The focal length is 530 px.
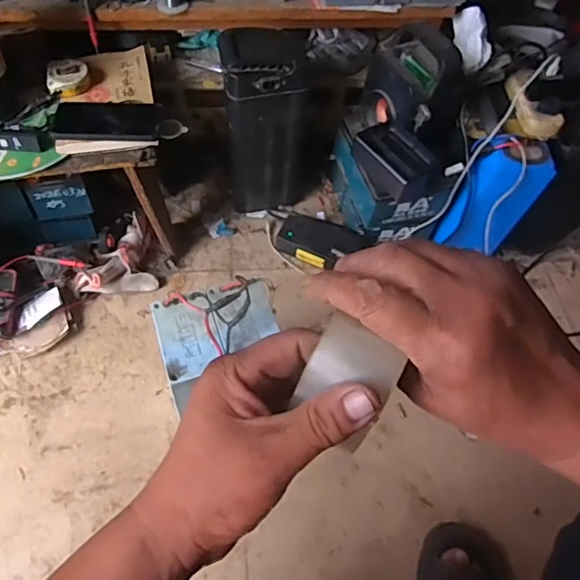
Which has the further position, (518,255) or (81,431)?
(518,255)

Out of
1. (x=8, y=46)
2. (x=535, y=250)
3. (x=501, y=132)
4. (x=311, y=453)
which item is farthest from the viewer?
(x=535, y=250)

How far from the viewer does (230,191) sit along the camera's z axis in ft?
3.568

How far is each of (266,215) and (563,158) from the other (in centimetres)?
52.6

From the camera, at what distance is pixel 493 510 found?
0.840 meters

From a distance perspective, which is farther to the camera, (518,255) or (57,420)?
(518,255)

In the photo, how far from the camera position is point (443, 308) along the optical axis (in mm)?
279

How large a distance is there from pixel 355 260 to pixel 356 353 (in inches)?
2.16

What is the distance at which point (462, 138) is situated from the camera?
912mm

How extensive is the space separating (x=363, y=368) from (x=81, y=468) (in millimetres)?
678

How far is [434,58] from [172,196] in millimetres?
572

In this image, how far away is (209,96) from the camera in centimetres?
95.9

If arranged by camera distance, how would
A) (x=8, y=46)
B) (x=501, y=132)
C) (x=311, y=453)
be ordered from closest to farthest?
1. (x=311, y=453)
2. (x=8, y=46)
3. (x=501, y=132)

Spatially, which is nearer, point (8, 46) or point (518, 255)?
point (8, 46)

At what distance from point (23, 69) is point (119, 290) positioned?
0.413 meters

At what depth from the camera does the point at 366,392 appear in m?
0.270

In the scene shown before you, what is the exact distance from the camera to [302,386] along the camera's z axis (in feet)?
0.977

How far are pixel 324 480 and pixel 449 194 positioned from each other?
518 millimetres

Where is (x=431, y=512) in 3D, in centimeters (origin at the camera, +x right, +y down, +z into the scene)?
(20.1, 32.2, 84.9)

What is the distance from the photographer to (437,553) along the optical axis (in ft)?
2.613

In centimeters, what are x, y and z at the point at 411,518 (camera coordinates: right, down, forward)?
(17.2, 32.9, 84.4)

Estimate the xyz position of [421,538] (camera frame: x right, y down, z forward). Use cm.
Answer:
(18.2, 35.2, 83.2)

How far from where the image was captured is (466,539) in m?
0.803
